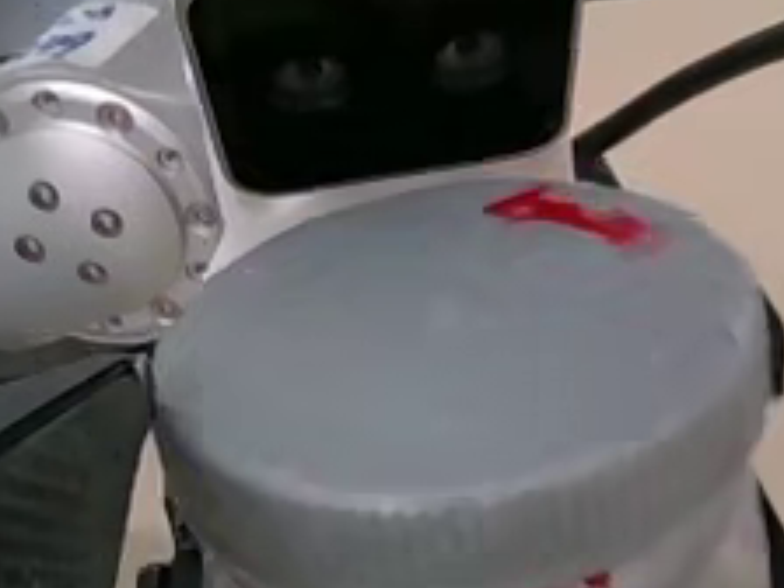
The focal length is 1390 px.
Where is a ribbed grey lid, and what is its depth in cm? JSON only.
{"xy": [456, 393], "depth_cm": 9.4}
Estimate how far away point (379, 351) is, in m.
0.101
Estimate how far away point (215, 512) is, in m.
0.094
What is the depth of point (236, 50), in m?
0.138
